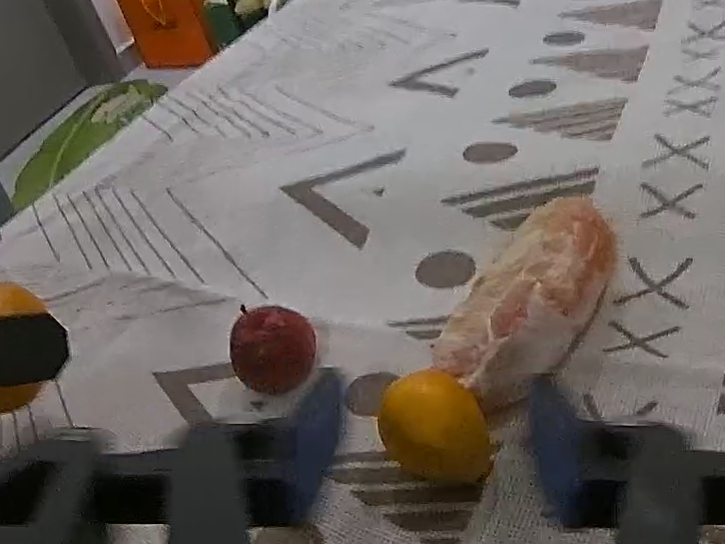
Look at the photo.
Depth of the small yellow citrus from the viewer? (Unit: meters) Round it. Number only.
0.16

